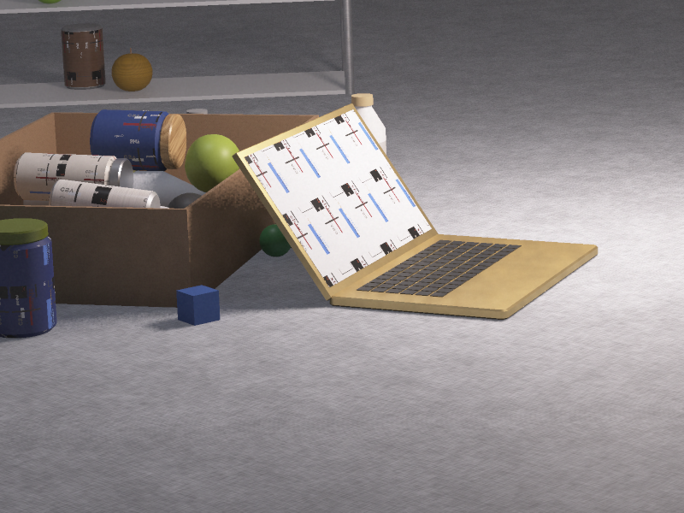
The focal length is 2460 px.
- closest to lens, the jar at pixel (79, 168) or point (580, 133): the jar at pixel (79, 168)
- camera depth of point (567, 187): 350 cm
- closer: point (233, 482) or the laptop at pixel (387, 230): point (233, 482)
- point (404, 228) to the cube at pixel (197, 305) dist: 39 cm
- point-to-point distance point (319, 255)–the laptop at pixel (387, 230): 19 cm
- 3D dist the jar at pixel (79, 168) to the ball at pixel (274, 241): 30 cm
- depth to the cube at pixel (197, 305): 285 cm
